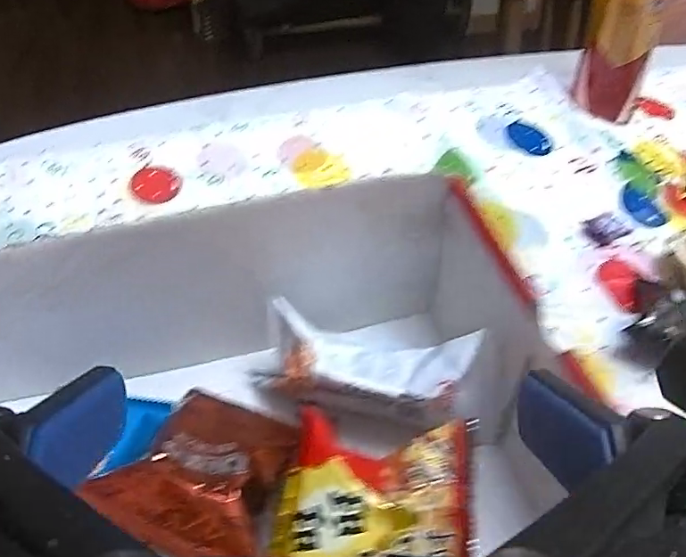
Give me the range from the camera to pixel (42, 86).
Pixel (42, 86) sits about 198.2 cm away.
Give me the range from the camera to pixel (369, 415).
Pixel (369, 415) sits about 34.1 cm away.
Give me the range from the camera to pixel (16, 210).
Pixel (16, 210) sits about 47.2 cm away.
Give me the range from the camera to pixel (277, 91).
Pixel (277, 91) sits about 59.9 cm away.
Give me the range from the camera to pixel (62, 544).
Pixel (62, 544) sits about 6.3 cm away.
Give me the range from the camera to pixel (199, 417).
Pixel (199, 417) sits about 30.2 cm away.
